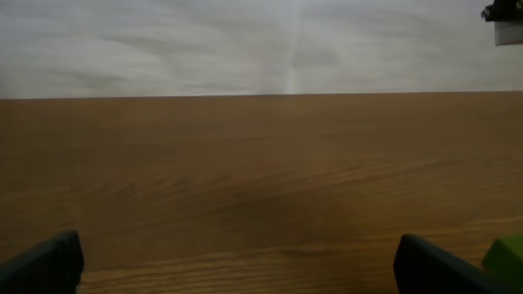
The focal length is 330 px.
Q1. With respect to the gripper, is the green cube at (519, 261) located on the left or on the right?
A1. Looks like right.

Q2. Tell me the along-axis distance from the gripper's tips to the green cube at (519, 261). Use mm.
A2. Roughly 103 mm ahead of the tips.

